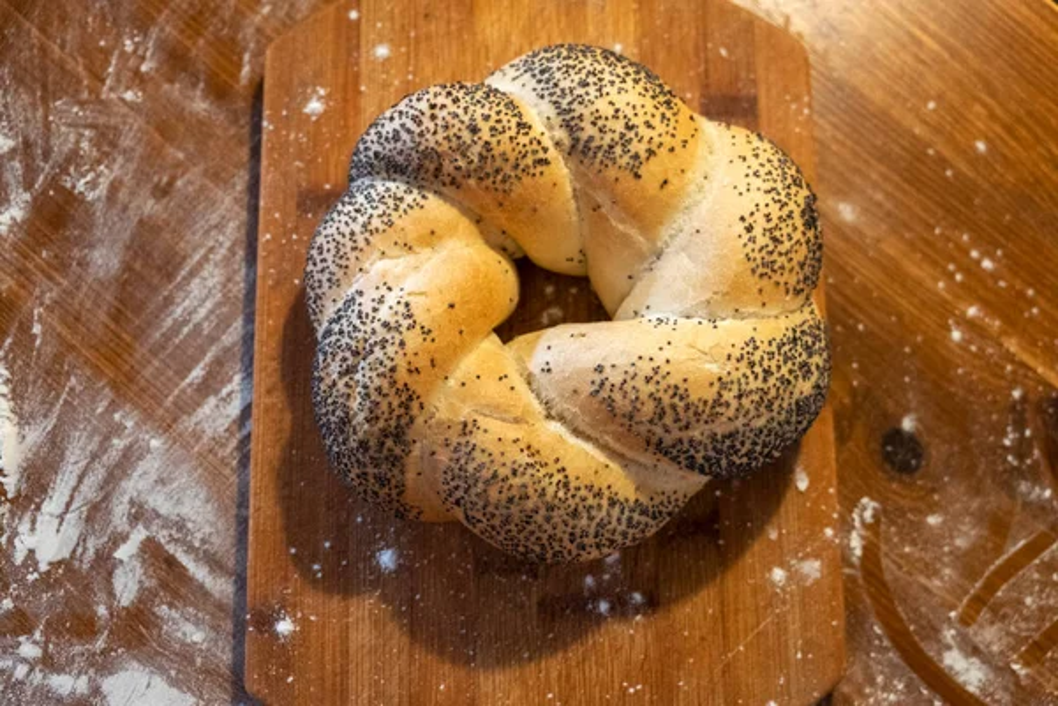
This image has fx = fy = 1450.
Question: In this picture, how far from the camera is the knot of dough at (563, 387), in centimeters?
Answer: ~52.5 cm

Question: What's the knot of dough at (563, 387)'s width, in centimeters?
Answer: ~19.0 cm

